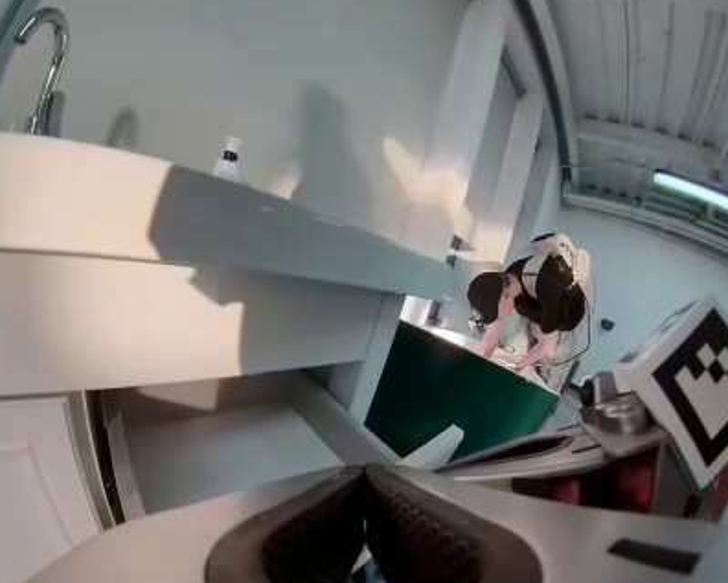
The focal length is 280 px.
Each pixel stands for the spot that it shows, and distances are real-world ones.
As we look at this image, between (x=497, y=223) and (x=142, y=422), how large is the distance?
241.5 cm

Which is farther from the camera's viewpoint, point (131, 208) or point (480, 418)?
point (480, 418)

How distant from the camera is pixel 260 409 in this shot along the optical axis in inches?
13.89

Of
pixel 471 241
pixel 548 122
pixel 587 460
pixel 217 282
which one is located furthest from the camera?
pixel 548 122

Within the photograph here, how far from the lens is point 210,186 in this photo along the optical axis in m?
0.132

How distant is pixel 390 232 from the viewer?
4.337 feet

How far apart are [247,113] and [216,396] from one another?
762 millimetres

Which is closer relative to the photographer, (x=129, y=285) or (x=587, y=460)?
(x=587, y=460)

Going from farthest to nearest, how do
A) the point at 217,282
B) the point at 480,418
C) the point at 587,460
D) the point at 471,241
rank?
the point at 471,241 > the point at 480,418 > the point at 217,282 > the point at 587,460

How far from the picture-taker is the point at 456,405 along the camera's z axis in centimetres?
46.5

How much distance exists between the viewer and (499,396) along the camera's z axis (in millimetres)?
442

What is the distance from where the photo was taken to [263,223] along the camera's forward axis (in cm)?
15.9

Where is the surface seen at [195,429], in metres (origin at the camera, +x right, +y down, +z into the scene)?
(-0.199, 0.156, 0.270)

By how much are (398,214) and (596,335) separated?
3.890 meters

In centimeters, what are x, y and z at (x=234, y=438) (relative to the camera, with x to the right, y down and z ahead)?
(-15.6, 17.1, 28.2)

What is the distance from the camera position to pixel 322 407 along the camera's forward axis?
0.345 metres

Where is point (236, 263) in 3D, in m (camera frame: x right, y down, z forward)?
(-0.073, -0.017, 0.154)

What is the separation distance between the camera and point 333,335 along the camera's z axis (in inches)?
11.31

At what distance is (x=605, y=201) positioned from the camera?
3.204 metres

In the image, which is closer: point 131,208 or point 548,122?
point 131,208

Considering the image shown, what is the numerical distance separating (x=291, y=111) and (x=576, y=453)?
1000 millimetres

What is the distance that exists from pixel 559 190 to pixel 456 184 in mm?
3297

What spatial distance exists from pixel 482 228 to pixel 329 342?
2.178 m
